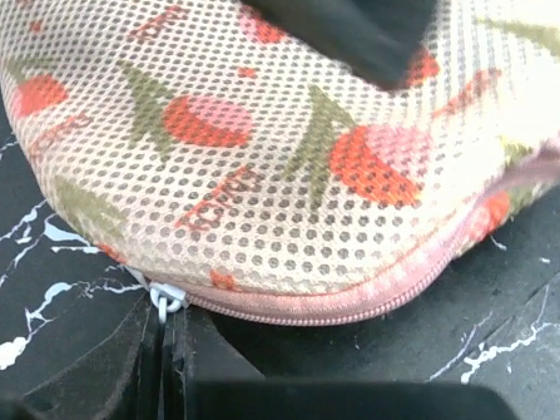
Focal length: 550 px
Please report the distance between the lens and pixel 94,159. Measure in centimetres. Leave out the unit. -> 13.0
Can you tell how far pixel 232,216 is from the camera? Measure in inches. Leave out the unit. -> 4.6
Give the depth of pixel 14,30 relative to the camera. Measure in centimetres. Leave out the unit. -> 16.5
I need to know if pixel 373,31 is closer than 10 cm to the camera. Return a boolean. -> true
